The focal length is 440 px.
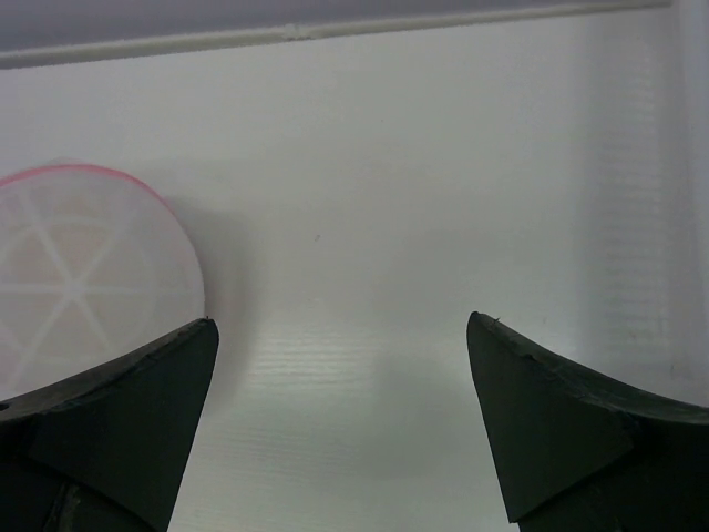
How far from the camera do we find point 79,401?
0.257 feet

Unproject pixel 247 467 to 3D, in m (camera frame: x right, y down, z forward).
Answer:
(-0.082, 0.148, 0.326)

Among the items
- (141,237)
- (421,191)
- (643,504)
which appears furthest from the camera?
(141,237)

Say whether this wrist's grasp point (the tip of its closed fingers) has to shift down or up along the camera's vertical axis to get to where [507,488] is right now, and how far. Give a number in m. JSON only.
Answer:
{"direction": "down", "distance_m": 0.038}

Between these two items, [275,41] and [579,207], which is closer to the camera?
[579,207]

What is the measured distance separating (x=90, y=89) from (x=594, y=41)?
1.590 feet

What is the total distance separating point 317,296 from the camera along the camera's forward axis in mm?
350

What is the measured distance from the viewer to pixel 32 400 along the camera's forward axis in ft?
0.27

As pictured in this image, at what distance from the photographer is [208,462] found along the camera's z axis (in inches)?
13.07

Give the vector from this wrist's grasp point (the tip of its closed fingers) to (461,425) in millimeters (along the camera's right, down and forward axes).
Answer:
(79, 90, 158)

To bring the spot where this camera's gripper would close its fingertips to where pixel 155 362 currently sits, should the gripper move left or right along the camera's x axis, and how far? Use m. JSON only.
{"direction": "left", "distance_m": 0.043}

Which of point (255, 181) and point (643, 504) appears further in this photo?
point (255, 181)

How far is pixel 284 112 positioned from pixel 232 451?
29.1cm

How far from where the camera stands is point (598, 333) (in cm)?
30.5

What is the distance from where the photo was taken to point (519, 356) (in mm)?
104

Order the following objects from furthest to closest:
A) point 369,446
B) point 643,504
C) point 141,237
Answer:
point 141,237 → point 369,446 → point 643,504

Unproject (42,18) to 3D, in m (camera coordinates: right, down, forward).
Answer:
(-0.321, -0.256, 0.443)

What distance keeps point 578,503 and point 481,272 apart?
26.3 cm

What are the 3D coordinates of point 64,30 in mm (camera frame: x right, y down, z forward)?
(-306, -250, 453)

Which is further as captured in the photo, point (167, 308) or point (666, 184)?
point (167, 308)

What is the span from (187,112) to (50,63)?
194mm

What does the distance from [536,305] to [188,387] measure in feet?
0.86

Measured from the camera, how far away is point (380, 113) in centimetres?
38.0

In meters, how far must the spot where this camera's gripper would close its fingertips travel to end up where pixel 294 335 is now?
0.20

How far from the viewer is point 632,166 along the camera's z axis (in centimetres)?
32.8

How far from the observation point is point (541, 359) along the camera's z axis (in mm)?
101

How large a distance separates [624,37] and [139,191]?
17.40 inches
